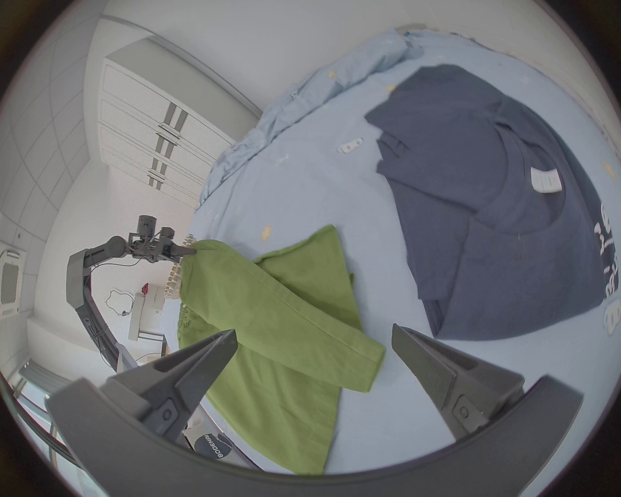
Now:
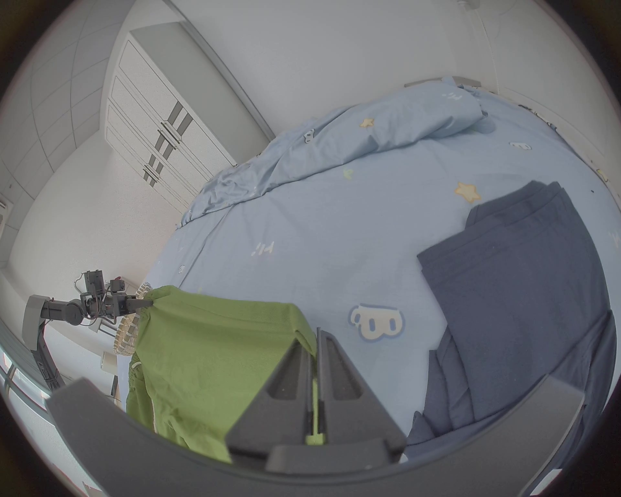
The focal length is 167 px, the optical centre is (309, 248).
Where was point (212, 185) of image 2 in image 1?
[223, 158]
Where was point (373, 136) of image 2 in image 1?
[337, 81]
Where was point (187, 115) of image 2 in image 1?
[182, 111]
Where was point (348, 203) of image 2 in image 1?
[328, 118]
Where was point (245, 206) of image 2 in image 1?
[259, 155]
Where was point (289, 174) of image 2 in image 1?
[287, 122]
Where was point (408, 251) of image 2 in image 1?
[361, 119]
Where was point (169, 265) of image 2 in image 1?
[202, 227]
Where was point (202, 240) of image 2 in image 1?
[229, 191]
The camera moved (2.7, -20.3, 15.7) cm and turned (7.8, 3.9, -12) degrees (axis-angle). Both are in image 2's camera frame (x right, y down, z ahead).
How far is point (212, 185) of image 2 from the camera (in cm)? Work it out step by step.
In image 1: (223, 158)
Lens distortion: too large to triangulate
Depth by eye ≈ 76.8 cm
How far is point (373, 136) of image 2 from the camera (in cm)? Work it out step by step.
In image 1: (337, 81)
Lens distortion: too large to triangulate
Depth by eye ≈ 30.4 cm
